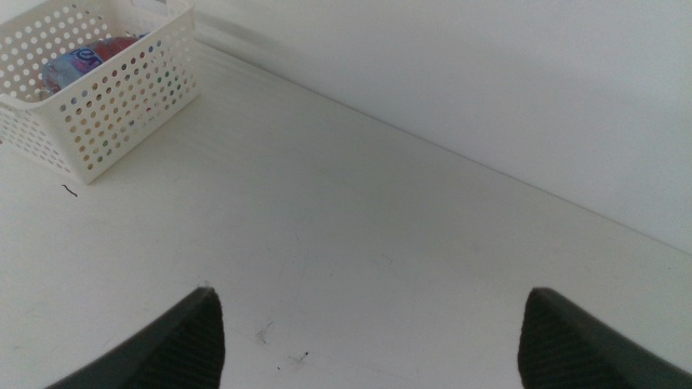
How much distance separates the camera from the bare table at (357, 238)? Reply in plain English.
From where the picture was taken, the bare table at (357, 238) is about 606 mm away.

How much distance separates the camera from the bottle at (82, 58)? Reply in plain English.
From where the picture was taken, the bottle at (82, 58) is about 647 mm away.

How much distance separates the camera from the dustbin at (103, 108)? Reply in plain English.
From where the picture was taken, the dustbin at (103, 108) is about 599 mm away.

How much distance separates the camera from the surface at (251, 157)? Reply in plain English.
From where the picture was taken, the surface at (251, 157) is about 683 mm away.

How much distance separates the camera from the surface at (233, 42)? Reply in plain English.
From where the picture was taken, the surface at (233, 42) is about 828 mm away.

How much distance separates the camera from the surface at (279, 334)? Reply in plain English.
From where the picture was taken, the surface at (279, 334) is about 517 mm away.

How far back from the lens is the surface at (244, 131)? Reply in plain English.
Relative to the camera, the surface at (244, 131) sits at a depth of 716 mm.

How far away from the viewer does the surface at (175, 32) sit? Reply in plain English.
From where the picture was taken, the surface at (175, 32) is about 648 mm away.

